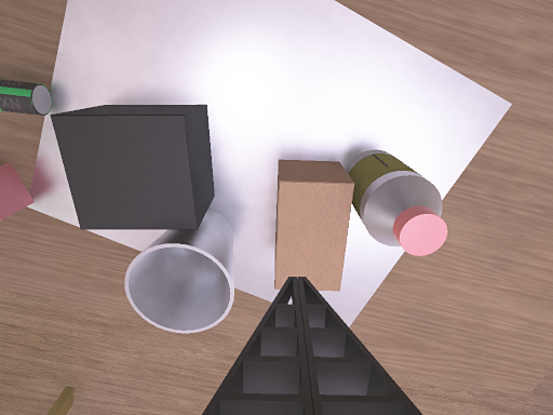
the box at column 312, row 222 camera range	257 mm.
the battery at column 25, row 97 distance from lens	260 mm.
depth of the bottle at column 396, row 203	217 mm.
viewer distance to the spot at column 28, row 351	1222 mm.
the cup at column 185, row 277 camera range	314 mm.
